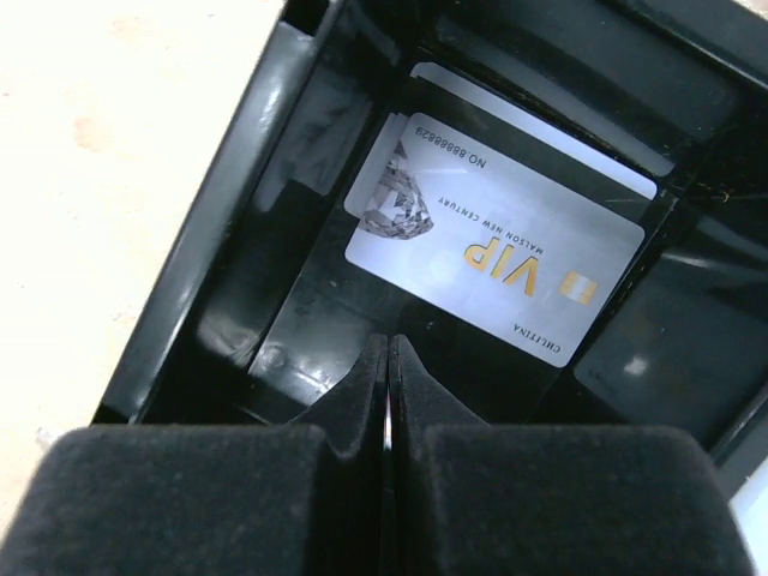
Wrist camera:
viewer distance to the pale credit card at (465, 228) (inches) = 6
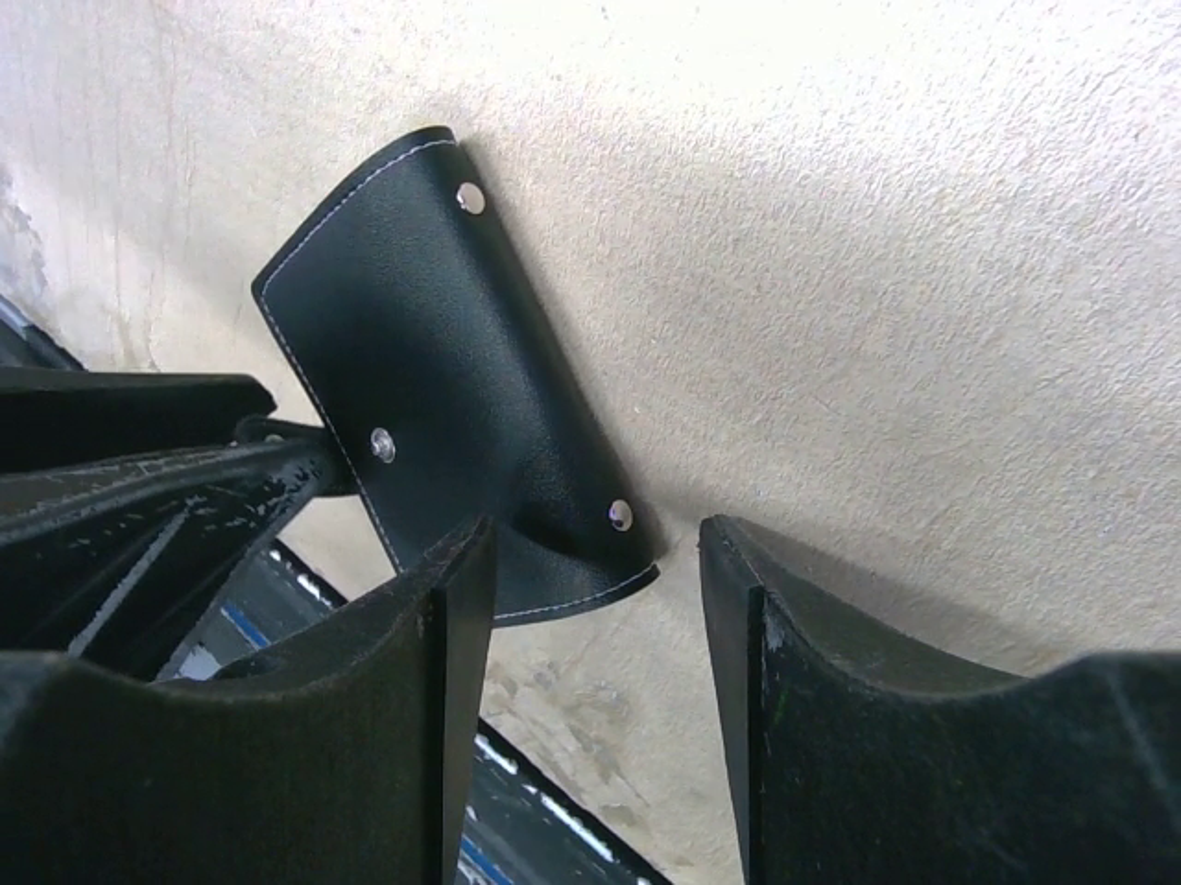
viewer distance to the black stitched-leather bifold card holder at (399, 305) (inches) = 6
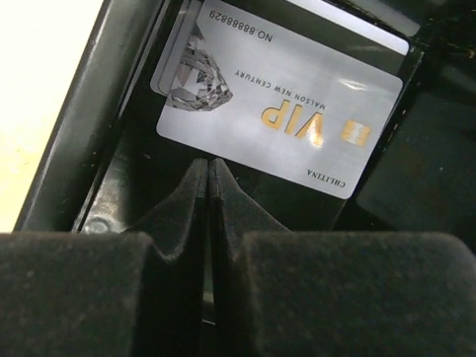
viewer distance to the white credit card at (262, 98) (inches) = 6
